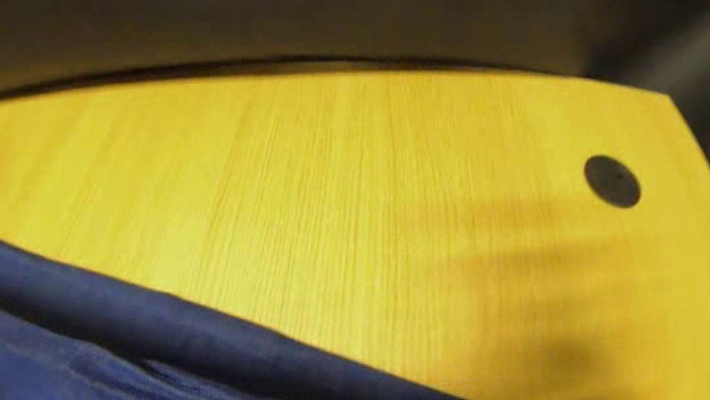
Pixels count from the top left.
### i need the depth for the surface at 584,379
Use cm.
21.6 centimetres.

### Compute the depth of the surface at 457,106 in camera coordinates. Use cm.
35.8 centimetres.

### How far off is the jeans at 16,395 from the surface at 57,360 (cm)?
3.6 centimetres.

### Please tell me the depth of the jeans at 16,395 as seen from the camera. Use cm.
14.2 centimetres.

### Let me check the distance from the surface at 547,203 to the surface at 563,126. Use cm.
10.3 centimetres.

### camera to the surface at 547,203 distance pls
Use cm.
29.7 centimetres.

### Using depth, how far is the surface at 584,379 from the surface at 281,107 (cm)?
32.7 centimetres.

